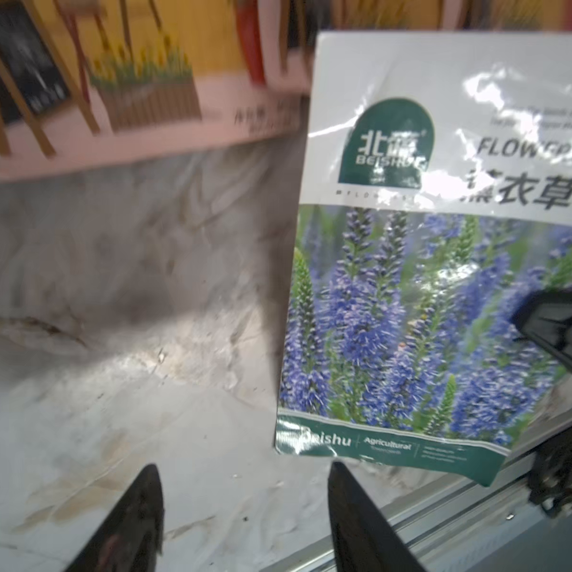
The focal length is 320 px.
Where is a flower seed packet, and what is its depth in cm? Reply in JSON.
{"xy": [502, 175], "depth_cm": 9.2}
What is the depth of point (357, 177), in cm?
9.6
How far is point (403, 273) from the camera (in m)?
0.11
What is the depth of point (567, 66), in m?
0.08
